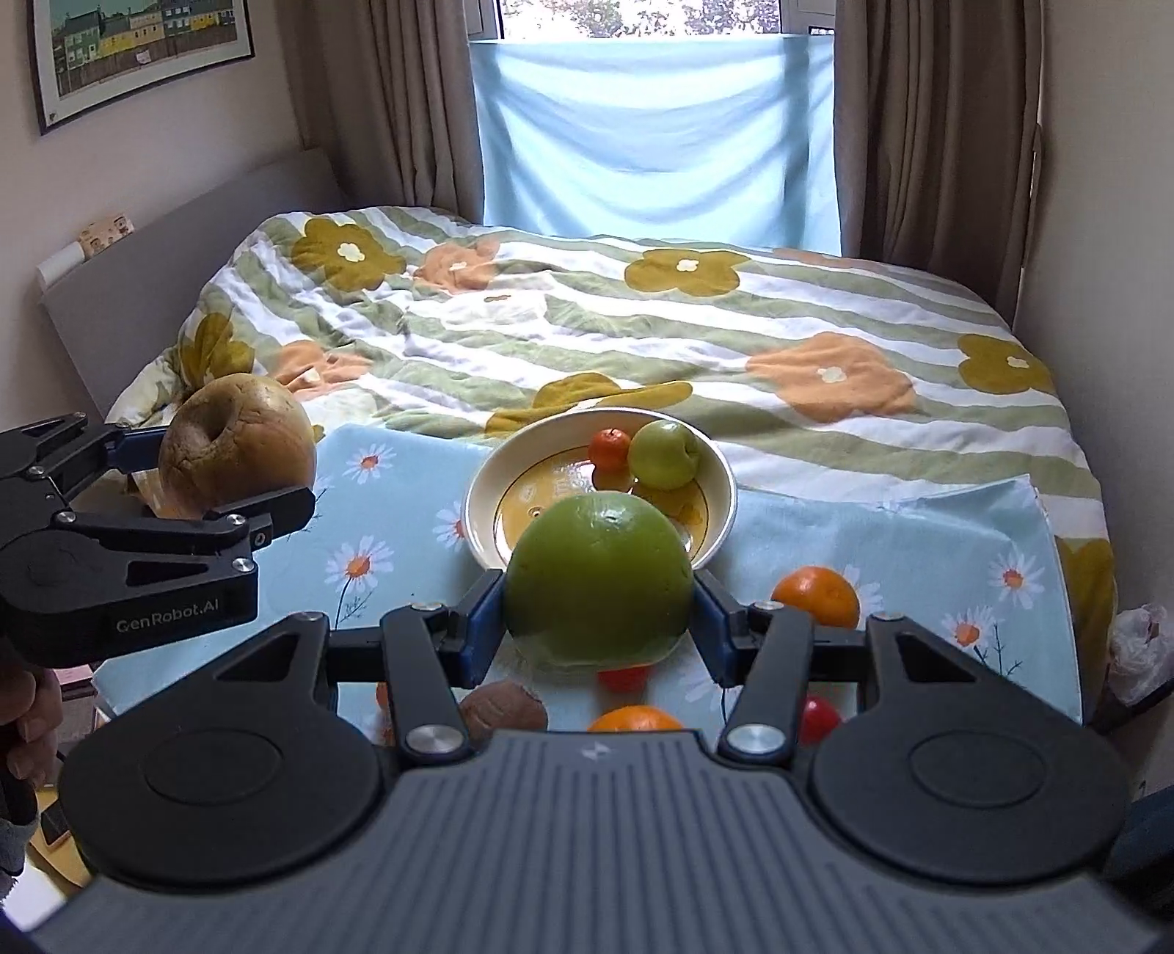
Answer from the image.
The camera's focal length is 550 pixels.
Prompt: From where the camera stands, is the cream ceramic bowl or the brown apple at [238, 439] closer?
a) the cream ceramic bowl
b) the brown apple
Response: b)

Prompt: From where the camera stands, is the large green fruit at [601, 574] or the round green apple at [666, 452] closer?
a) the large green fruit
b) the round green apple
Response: a)

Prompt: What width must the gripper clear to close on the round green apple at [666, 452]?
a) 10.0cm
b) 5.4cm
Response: b)

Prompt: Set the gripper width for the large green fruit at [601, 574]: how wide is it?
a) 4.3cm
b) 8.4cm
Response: a)

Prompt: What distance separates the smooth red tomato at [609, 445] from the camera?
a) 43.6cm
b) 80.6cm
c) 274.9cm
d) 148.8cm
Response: a)

